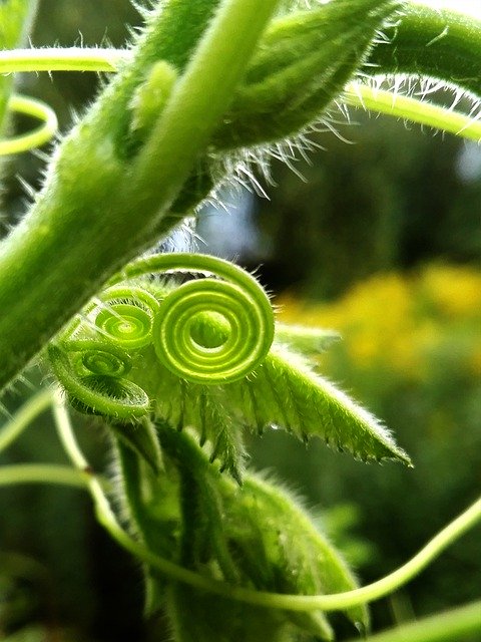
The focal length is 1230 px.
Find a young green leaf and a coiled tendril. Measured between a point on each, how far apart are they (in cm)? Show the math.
Young green leaf: pixel (310, 407), depth ≈ 11.7 cm
Coiled tendril: pixel (167, 324), depth ≈ 11.4 cm
Difference across the image ≈ 1.6 cm
Depth difference = 11.7 − 11.4 = 0.3 cm
Distance = √(difference across the image² + depth difference²) = √(1.6² + 0.3²) = 1.6 cm
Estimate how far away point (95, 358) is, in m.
0.114
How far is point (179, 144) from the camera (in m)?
0.092
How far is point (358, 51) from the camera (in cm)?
9.7
